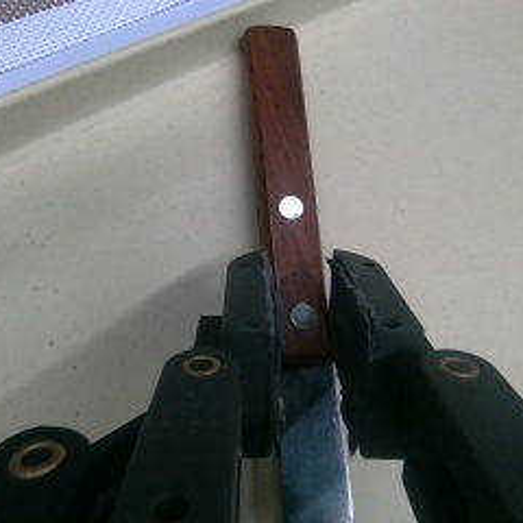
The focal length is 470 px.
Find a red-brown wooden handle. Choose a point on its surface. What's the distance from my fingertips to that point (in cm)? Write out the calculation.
Where the fingertips would meet: pixel (299, 293), depth ~ 11.4 cm
Red-brown wooden handle: pixel (288, 236), depth ~ 10.0 cm
Ahead = object depth - fingertip depth = 10.0 - 11.4 = -1.4 cm
Right of the fingertips ~ -0.3 cm
Down from the fingertips ~ -1.3 cm
Distance = sqrt(ahead**2 + right**2 + down**2) = sqrt((-1.4)**2 + (-0.3)**2 + (-1.3)**2) = 1.9 cm
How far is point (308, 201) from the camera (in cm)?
10.3
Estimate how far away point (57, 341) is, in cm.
10.4
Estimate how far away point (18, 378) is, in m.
0.100
